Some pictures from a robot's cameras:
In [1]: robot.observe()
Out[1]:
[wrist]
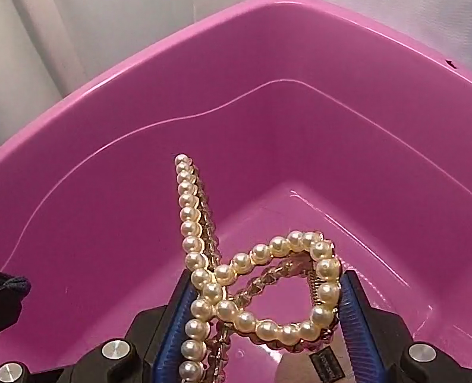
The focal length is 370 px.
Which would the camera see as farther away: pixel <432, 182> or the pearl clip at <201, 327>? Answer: Pixel <432, 182>.
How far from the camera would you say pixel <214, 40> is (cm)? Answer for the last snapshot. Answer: 21.9cm.
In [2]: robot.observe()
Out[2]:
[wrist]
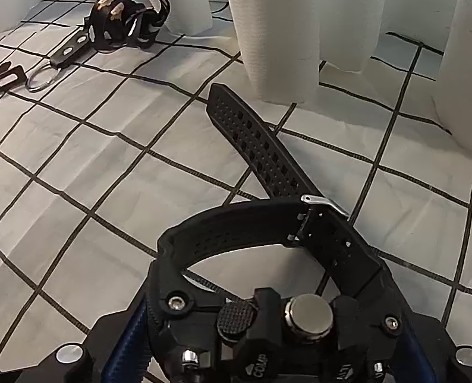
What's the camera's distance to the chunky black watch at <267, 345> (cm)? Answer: 6.6cm.
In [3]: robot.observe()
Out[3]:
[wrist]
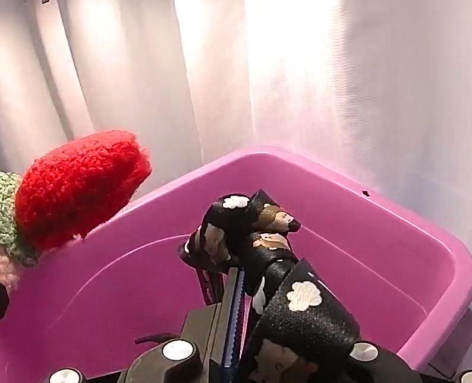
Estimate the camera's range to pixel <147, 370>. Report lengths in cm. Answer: 6.6cm.
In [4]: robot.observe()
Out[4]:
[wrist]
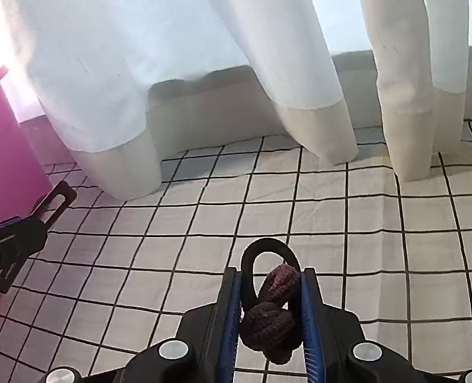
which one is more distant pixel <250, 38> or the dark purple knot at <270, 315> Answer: Pixel <250, 38>.
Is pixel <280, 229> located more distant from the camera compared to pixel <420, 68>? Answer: Yes.
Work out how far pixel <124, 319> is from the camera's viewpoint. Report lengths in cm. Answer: 28.5cm.
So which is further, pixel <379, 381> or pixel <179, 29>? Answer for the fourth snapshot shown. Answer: Pixel <179, 29>.
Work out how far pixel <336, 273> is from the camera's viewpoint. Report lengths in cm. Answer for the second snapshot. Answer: 11.6cm.
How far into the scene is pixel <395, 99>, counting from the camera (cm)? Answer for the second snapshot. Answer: 17.2cm.
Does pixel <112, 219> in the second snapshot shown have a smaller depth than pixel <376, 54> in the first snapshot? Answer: Yes.
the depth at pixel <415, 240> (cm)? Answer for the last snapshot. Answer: 25.9cm.
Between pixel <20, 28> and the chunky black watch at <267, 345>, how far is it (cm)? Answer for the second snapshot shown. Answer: 34.6cm.
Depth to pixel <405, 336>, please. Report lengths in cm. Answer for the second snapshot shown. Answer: 8.3cm.
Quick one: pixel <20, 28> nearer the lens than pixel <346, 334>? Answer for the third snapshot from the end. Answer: No.
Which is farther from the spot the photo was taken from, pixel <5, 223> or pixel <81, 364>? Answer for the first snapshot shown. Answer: Pixel <5, 223>.
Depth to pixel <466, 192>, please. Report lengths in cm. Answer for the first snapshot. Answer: 18.7cm.
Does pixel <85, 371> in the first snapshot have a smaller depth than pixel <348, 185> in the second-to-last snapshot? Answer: Yes.
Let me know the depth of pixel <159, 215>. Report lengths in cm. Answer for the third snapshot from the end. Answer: 14.4cm.
